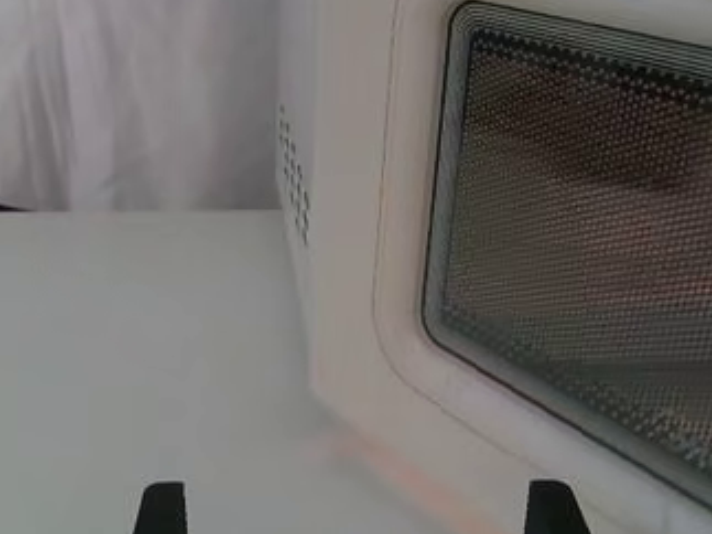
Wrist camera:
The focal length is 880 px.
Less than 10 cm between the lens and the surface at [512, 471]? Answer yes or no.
No

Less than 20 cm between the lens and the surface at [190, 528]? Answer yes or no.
No

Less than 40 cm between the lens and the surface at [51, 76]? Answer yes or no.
No

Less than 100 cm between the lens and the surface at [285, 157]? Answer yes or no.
Yes

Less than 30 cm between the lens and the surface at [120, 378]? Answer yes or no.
No

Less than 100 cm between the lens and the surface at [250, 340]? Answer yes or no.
Yes

